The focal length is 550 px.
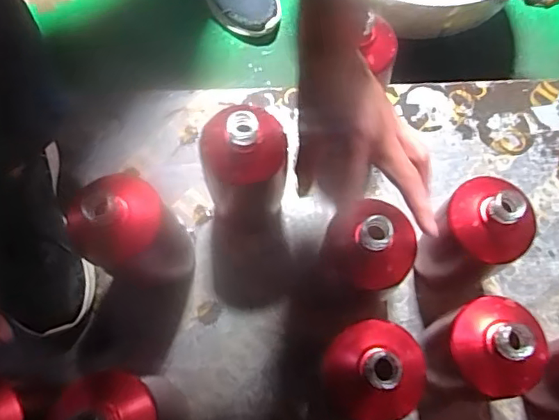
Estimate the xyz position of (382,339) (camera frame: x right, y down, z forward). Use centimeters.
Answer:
(8.3, 10.4, 44.1)

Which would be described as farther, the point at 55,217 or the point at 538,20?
the point at 538,20

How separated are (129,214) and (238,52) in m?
0.464

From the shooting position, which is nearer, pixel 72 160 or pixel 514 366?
pixel 514 366

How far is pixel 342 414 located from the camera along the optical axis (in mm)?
576

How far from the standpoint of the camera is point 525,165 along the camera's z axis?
2.187ft

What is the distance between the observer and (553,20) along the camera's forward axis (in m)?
0.828

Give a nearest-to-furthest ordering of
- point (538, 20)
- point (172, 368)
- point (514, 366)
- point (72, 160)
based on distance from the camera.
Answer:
point (514, 366)
point (172, 368)
point (72, 160)
point (538, 20)

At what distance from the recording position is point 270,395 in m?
0.592

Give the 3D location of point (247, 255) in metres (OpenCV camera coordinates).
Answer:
(-0.036, 0.051, 0.634)

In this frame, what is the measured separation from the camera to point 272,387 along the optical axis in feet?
1.951

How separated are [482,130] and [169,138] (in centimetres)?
39.9

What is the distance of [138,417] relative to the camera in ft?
1.414

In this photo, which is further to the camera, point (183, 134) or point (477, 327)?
point (183, 134)

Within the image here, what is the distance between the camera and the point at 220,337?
610 millimetres

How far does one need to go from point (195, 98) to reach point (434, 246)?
35.3 cm

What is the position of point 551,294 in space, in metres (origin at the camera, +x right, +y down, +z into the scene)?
(0.312, 0.097, 0.609)

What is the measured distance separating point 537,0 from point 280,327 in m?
0.495

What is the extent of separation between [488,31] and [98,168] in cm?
74.1

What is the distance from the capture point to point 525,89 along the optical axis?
0.701 metres

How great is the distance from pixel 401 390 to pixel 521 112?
0.438 meters

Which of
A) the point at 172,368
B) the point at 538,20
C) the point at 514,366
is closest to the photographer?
the point at 514,366

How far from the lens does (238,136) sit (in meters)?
0.465
